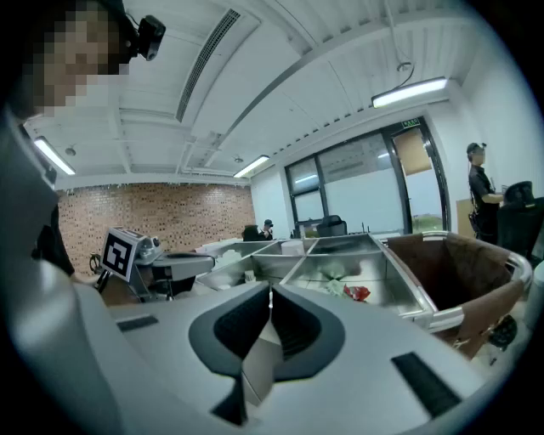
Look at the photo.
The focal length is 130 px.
**Which object lies further away from the lens, point column 268, row 183 or point column 361, row 222?**
point column 268, row 183

**Determine the distance from point column 268, row 183 to point column 312, row 121. [m]**
1.99 metres

**What is the direct line distance between point column 166, row 242 and point column 238, row 223? [m]**
2.05 metres

